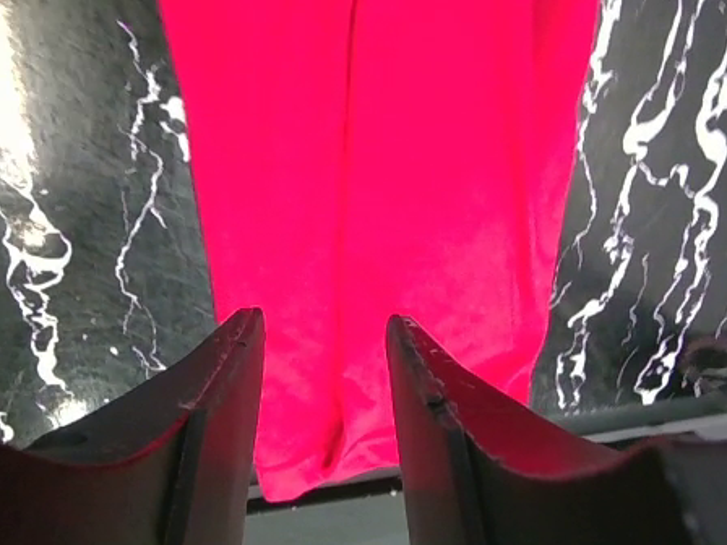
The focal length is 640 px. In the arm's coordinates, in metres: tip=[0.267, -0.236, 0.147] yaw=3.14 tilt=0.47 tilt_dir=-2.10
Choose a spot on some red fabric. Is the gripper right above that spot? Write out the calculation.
Red fabric: at (380, 15)
Going straight down, the gripper lands at: (251, 159)
Gap right in the picture ≈ 0.051 m
Gap up in the picture ≈ 0.056 m
Picture right, in the arm's axes = (cos(yaw), sin(yaw)) = (cos(3.14), sin(3.14)) = (-1.000, 0.002)
Picture up, in the arm's axes = (-sin(yaw), cos(yaw)) = (-0.002, -1.000)
Move = gap right × picture right + gap up × picture up = 0.051 × (-1.000, 0.002) + 0.056 × (-0.002, -1.000) = (-0.051, -0.056) m
Goal = tip + move = (0.267, -0.236) + (-0.051, -0.056) = (0.216, -0.292) m
Length of the move = √((-0.051)² + (-0.056)²) = 0.076 m
Lined up (within 0.02 m)? 0.076 ≥ 0.02, so no
